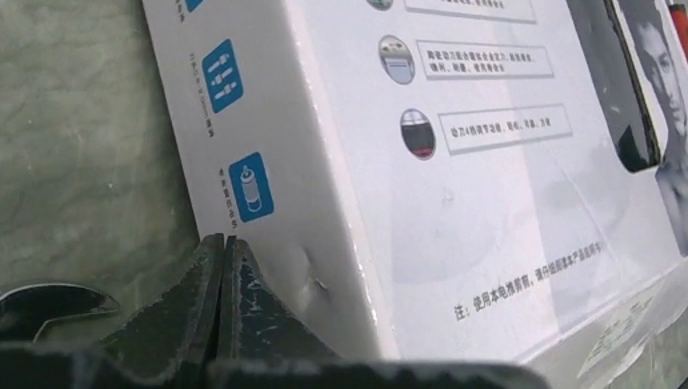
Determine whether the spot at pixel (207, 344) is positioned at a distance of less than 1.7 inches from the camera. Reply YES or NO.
NO
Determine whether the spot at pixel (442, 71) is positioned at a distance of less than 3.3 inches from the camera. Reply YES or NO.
NO
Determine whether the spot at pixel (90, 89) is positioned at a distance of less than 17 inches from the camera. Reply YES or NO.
YES
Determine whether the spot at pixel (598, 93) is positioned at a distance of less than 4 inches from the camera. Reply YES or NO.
NO
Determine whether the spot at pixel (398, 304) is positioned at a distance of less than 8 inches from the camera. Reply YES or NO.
YES
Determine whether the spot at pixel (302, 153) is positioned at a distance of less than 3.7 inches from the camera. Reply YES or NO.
NO
